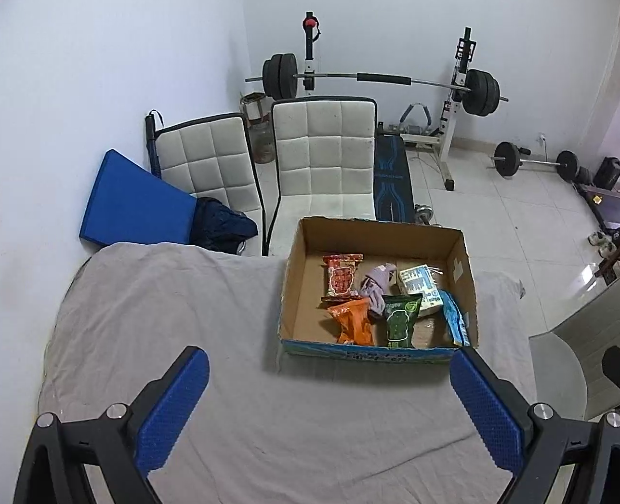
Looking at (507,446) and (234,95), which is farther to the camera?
(234,95)

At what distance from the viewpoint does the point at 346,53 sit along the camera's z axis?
166.9 cm

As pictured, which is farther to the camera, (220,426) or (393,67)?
(393,67)

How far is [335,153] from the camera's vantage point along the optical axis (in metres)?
1.092

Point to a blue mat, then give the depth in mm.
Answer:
(133, 204), 809 mm

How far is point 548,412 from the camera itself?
5.5 centimetres

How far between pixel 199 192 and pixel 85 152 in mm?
523

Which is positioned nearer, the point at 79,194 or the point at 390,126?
the point at 79,194

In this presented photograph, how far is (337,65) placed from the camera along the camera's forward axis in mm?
1747

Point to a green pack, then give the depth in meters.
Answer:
[401, 320], 0.485 meters

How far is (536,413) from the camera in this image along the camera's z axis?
5.7 cm

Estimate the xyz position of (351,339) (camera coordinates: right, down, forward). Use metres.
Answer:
(0.072, 0.152, 0.490)

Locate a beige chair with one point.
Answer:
(615, 339)

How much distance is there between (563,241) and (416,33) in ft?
5.708

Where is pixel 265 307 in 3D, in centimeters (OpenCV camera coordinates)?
(-9.1, 11.1, 58.5)

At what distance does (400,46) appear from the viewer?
5.128ft

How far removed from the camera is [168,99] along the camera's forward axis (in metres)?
1.002

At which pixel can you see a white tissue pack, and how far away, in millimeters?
(420,285), 525 millimeters

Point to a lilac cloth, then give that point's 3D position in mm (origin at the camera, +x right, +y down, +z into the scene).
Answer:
[375, 283], at (126, 59, 551)

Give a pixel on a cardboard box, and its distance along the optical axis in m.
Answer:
(297,271), 0.571 m

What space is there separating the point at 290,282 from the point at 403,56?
6.212 ft

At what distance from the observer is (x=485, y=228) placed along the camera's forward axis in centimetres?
159.3

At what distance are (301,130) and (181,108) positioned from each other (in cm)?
58.8
